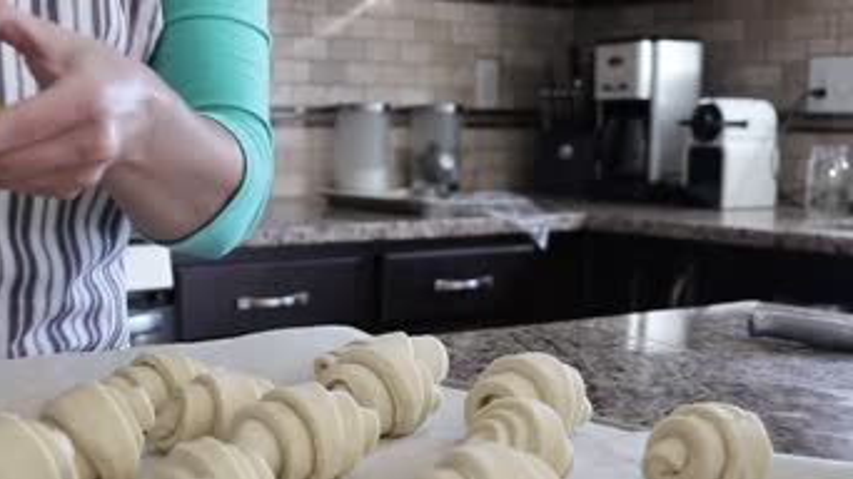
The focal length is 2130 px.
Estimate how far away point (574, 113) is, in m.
4.589
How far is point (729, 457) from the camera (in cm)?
212.0
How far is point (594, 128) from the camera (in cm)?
452.6
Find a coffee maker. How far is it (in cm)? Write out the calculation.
Pixel: (644, 116)
Endpoints: (632, 198), (657, 38)
Span in the image = sqrt((657 - 632)^2 + (198 - 38)^2) = 162 px
True span: about 33.3 cm
Depth = focal length * true span / span in the image = 2130 * 33.3 / 162 = 437.8 cm
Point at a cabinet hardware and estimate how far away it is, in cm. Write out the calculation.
Pixel: (273, 303)
Endpoints: (238, 305), (310, 298)
Span in the image = sqrt((310 - 238)^2 + (305 - 298)^2) = 72 px
True span: about 13.0 cm
Depth = focal length * true span / span in the image = 2130 * 13.0 / 72 = 384.6 cm
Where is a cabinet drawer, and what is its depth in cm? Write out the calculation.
Pixel: (275, 295)
Endpoints: (178, 303), (372, 288)
Span in the image = sqrt((372 - 178)^2 + (303 - 288)^2) = 195 px
True span: about 34.7 cm
Depth = focal length * true span / span in the image = 2130 * 34.7 / 195 = 379.0 cm
